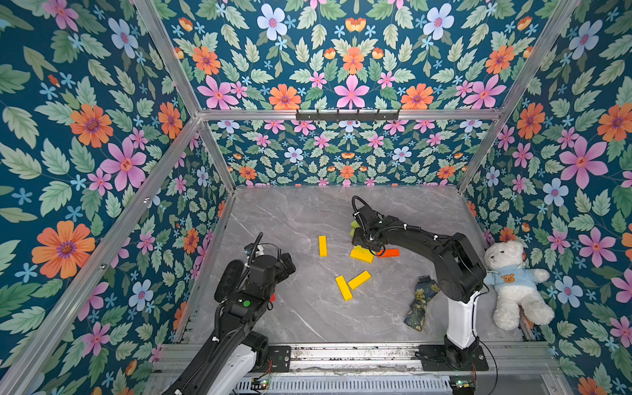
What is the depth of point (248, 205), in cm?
115.6
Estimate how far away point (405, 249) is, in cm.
64.0
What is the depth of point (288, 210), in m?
1.138
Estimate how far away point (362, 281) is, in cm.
90.8
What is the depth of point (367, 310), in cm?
85.5
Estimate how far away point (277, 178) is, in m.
1.226
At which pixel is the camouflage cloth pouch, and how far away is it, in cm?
(415, 317), 80.5 cm
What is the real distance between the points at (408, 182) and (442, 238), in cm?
72.1
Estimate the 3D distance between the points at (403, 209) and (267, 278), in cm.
75.0
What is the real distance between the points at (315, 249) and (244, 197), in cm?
47.5
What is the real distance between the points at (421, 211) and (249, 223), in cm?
80.1
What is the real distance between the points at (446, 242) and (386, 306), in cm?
41.3
